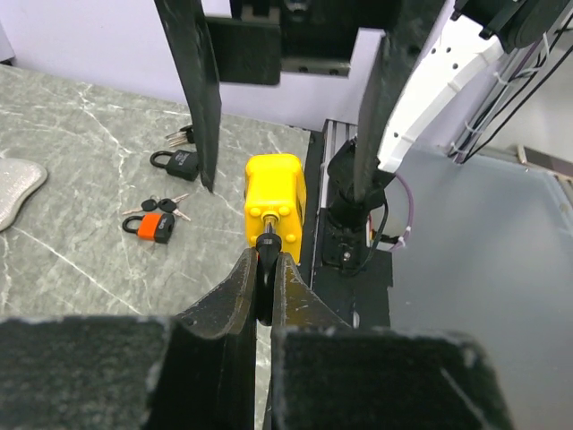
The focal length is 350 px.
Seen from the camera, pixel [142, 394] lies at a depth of 3.1 centimetres.
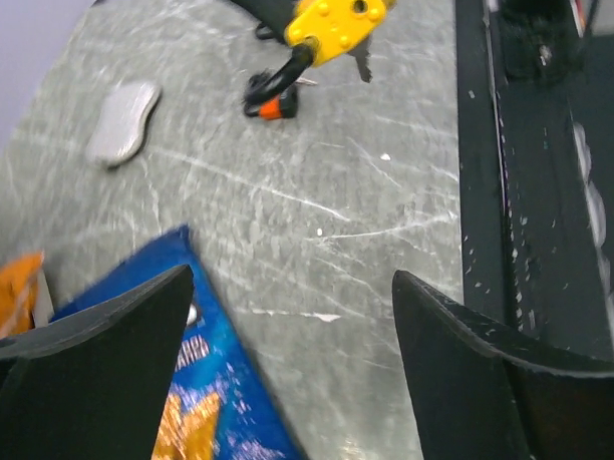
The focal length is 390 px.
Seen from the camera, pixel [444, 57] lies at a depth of 45.3 centimetres.
